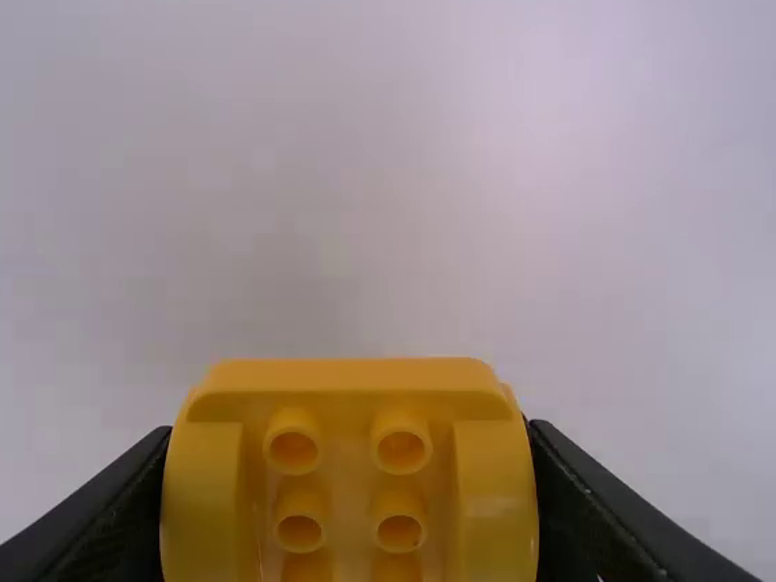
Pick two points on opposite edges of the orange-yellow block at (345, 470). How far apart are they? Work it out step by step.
Actual size ≈ 5.7 cm
Edges: (165, 470), (532, 470)
Size in pixels = 532 − 165 = 367 px
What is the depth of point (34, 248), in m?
0.23
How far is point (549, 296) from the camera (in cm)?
21.2
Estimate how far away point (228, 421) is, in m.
0.09
